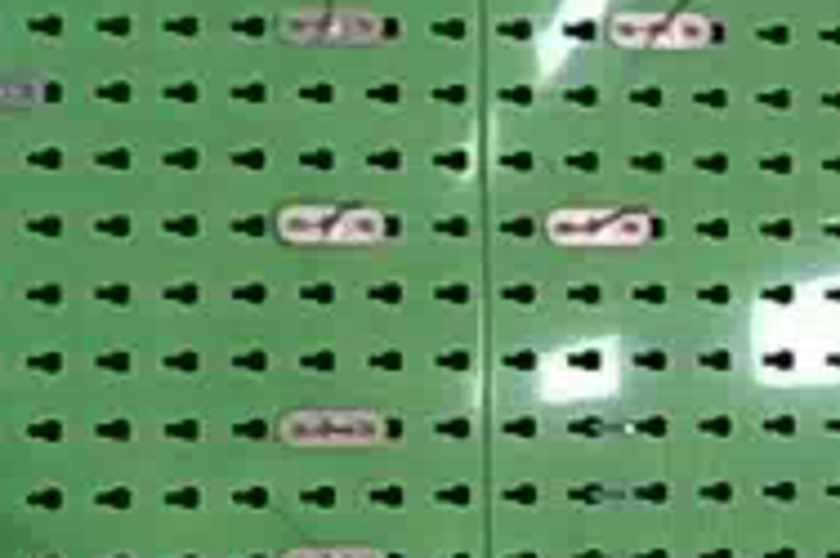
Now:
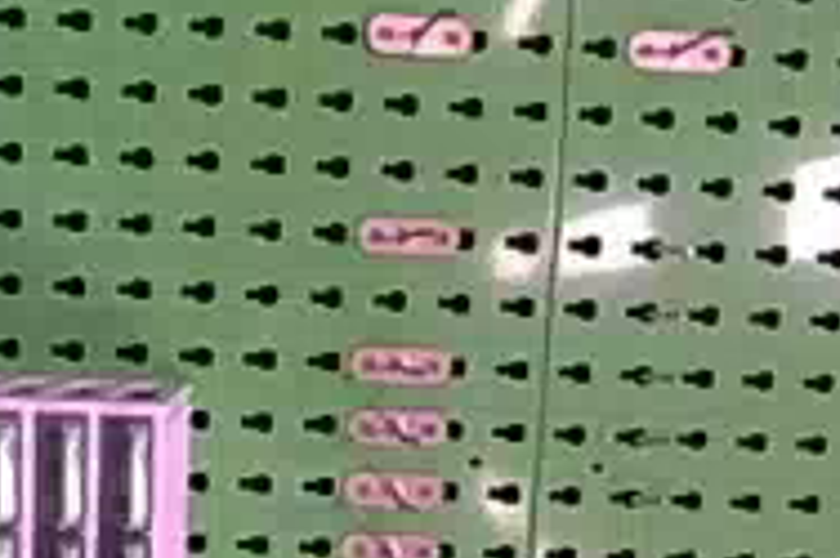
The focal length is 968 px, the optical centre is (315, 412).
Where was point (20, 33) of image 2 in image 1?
out of view
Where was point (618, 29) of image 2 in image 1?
[534, 207]
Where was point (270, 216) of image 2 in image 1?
[186, 415]
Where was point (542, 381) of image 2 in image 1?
out of view
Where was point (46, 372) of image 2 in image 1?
out of view
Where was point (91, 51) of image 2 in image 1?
out of view
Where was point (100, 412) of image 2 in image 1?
out of view
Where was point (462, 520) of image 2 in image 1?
out of view
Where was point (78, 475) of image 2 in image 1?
out of view
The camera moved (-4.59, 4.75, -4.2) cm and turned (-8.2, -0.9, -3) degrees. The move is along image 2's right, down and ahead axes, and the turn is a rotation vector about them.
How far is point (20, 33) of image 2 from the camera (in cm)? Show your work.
Match in image 1: out of view, so can't triangulate
Depth ≈ 71.9 cm
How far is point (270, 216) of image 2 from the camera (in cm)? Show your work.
Match in image 1: (186, 415)
Lens distortion: small
With the camera's turn undone = (186, 415) rotated by (8.2, 0.9, 3) degrees = (204, 269)
Disparity in x = 204 − 270 = -66 px
Pixels from centre = 204 − 315 = -111 px
Depth = (focal length × move right − pixels from centre × move ahead) ÷ disparity = (968 × (-4.59) − (-111) × (-4.2)) ÷ (-66) = (-4443.12 − 466.2) ÷ (-66) = -4909.32 ÷ (-66) = 74.4 cm
